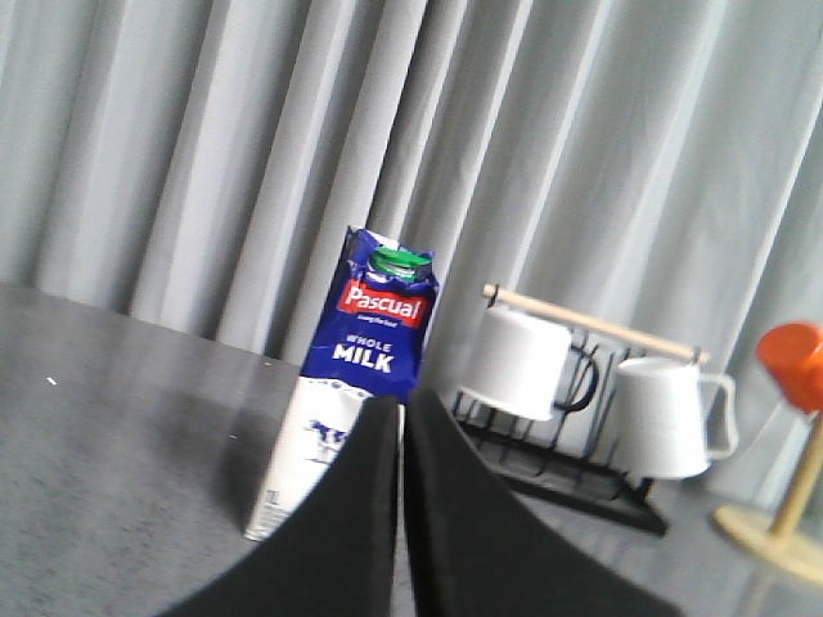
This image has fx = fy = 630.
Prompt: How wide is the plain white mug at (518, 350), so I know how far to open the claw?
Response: 8.5 cm

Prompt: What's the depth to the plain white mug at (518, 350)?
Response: 58.1 cm

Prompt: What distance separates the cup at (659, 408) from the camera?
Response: 59.1 cm

